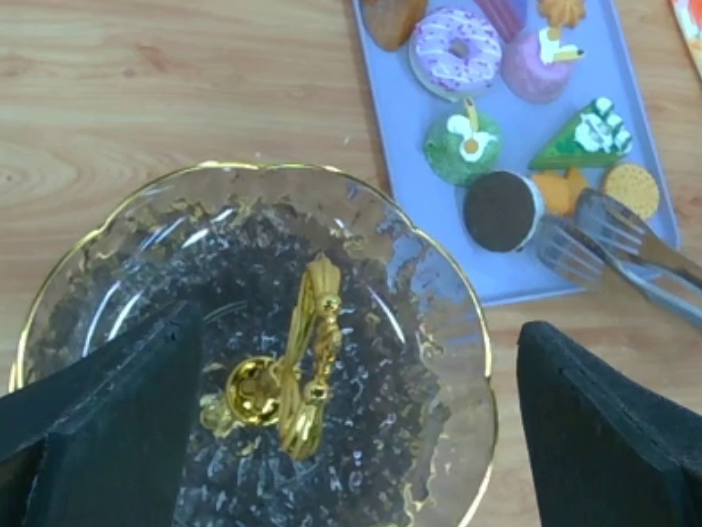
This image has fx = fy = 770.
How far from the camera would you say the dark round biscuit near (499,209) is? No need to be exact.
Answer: 54 cm.
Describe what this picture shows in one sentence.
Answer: A clear gold-rimmed glass dish holding a shiny gold object with a tassel sits beside a tray of small toy-like cakes and biscuits with two forks, with dark gripper fingers in the foreground.
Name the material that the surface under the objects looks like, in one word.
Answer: Wood
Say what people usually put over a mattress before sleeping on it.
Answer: A fitted sheet
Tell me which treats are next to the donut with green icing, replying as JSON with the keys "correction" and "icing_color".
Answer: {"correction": "The donut does not have green icing; its icing is light purple.", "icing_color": "light purple"}
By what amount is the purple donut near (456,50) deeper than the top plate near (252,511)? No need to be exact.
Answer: 31 cm.
